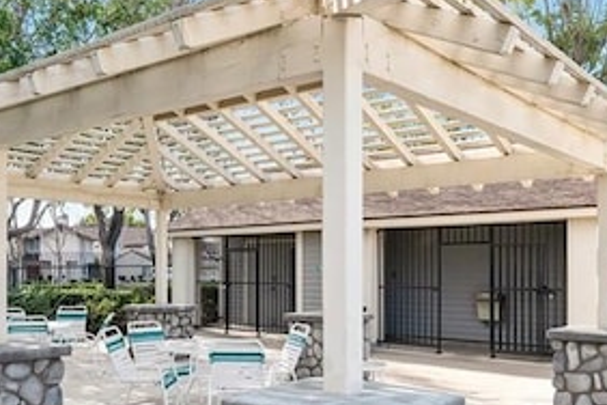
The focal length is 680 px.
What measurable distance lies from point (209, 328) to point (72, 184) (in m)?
8.32

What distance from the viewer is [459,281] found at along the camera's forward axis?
14.8 m

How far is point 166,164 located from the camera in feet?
31.9

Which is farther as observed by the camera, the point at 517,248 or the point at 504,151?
the point at 517,248

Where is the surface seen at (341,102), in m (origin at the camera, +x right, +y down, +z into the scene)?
(0.17, -0.48, 3.42)

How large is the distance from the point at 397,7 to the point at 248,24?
774mm

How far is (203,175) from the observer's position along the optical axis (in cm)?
984

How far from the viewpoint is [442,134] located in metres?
6.97

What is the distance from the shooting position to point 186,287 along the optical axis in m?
16.6

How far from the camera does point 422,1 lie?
3762 mm

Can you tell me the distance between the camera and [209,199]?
10.3 m

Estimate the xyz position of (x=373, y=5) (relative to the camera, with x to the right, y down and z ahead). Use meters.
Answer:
(0.30, -0.86, 3.16)

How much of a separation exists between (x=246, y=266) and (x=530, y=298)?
7.17 meters

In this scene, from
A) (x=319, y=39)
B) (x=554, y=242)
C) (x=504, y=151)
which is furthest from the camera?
(x=554, y=242)

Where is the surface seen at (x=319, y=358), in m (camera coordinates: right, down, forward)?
(0.20, 2.02, 8.66)

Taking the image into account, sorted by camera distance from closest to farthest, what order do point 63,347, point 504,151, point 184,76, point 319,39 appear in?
point 319,39 → point 184,76 → point 63,347 → point 504,151

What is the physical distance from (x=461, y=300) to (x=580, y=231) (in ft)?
13.5

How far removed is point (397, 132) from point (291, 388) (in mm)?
4332

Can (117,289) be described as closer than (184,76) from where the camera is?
No

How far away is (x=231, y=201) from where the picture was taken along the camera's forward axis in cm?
1009

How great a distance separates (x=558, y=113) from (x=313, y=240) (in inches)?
340

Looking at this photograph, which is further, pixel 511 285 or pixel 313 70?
pixel 511 285

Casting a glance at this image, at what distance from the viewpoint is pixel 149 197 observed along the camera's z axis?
1058cm
